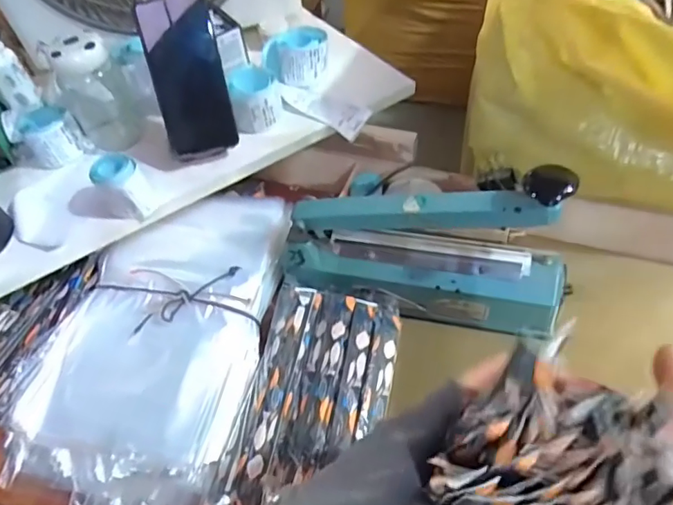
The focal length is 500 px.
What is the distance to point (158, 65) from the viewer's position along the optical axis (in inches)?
21.11

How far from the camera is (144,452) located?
1.537ft

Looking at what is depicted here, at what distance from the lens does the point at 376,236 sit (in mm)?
564

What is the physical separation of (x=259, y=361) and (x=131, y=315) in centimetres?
14.7

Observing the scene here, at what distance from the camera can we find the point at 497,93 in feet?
1.86

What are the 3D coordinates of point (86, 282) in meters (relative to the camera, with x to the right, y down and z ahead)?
(-0.291, 0.035, 0.587)

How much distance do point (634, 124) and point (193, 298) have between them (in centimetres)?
48.6

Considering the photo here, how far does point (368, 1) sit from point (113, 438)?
127.7 centimetres

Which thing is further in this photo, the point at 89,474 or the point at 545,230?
the point at 545,230

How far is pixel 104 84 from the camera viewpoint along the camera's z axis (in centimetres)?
64.9

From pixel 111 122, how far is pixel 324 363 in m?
0.41

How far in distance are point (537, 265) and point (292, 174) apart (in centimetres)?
35.7

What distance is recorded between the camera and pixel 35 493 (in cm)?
49.2

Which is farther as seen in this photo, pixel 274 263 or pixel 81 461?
pixel 274 263

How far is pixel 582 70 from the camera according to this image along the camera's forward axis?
482 millimetres

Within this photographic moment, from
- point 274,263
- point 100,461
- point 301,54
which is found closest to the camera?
point 100,461

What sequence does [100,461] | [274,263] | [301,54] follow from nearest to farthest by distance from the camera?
1. [100,461]
2. [274,263]
3. [301,54]

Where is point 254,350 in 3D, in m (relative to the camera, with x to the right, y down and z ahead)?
(-0.089, 0.106, 0.544)

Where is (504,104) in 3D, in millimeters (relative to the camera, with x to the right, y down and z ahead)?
(188, -165, 566)

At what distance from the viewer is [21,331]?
0.58 m

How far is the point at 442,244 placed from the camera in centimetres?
53.2

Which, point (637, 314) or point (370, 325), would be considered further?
point (637, 314)

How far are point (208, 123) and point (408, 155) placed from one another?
24.6 cm
